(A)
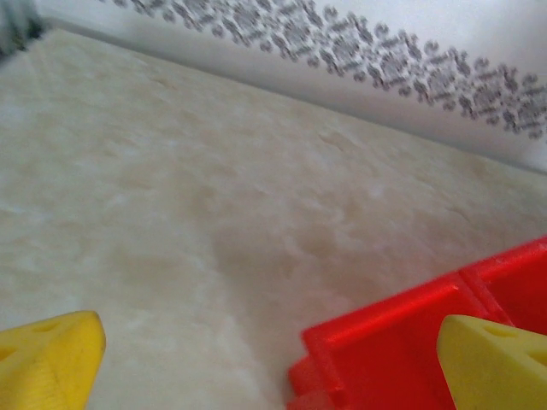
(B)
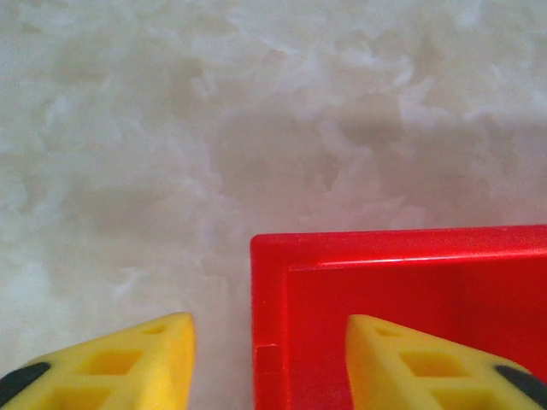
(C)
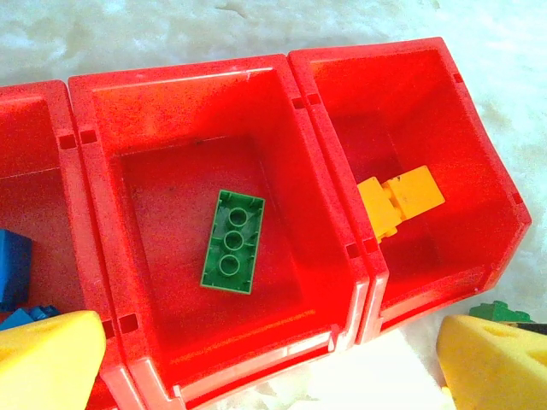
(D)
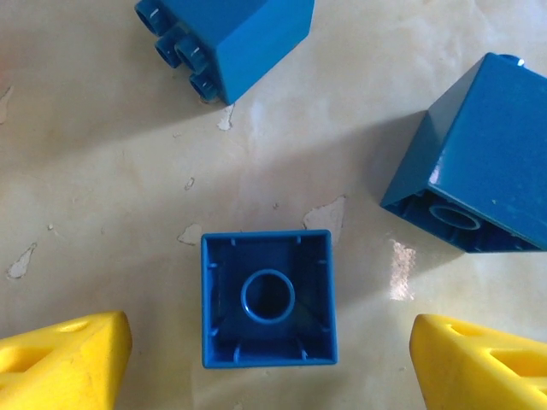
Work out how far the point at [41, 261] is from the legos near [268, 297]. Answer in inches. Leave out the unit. 2.9
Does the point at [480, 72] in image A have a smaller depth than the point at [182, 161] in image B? No.
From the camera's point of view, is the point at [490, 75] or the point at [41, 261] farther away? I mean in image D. point at [41, 261]
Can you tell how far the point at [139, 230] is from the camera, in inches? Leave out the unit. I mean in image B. 6.9
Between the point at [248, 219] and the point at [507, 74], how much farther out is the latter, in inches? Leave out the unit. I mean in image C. 5.0
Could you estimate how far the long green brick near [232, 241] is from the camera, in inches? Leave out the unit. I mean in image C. 8.8
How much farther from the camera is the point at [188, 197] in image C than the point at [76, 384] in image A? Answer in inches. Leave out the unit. 6.2
